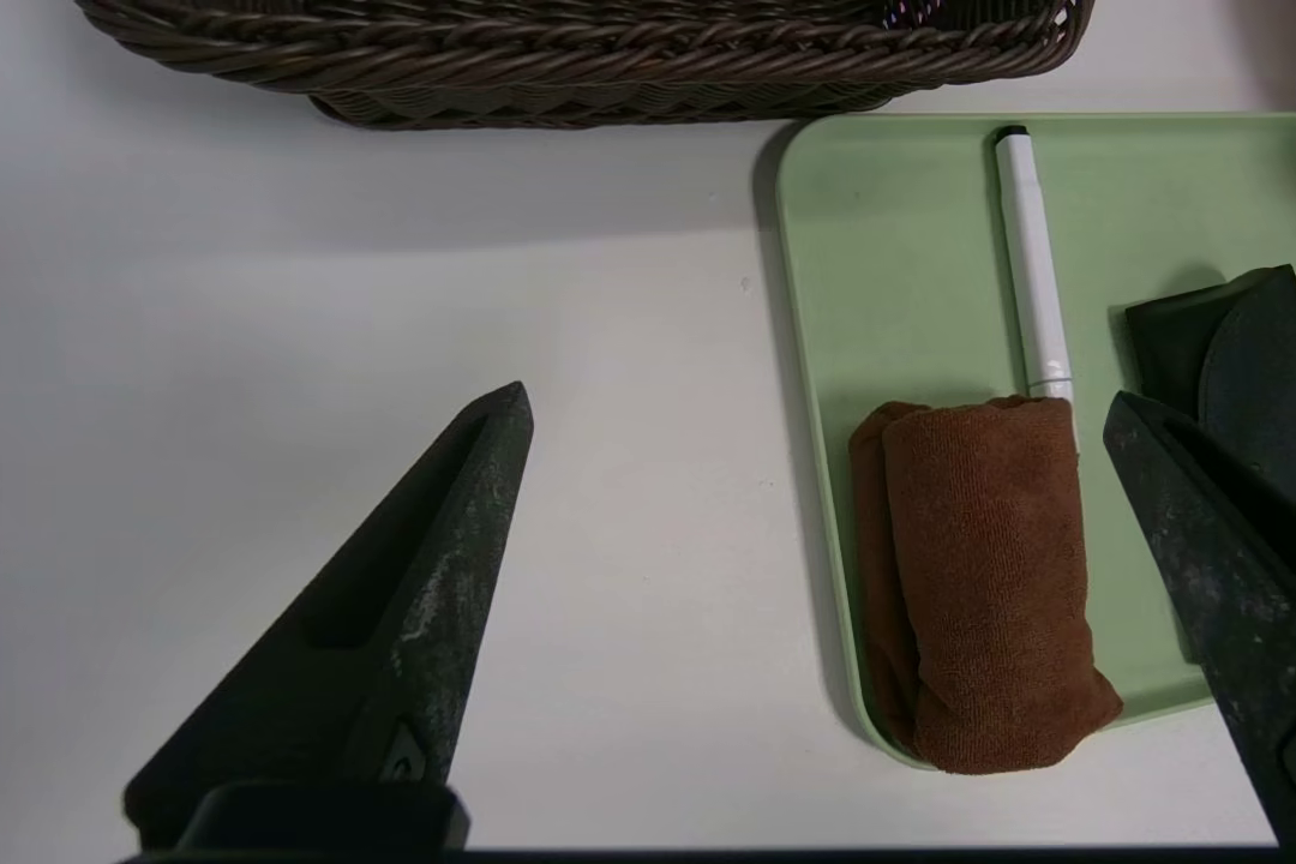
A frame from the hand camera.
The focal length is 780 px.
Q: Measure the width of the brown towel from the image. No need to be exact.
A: Just about 8 centimeters.
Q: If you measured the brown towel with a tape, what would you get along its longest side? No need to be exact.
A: 12 centimeters end to end.
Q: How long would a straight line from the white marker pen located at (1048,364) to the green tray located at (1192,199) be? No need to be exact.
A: I get 13 centimeters.
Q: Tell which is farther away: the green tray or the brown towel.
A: Farther: the green tray
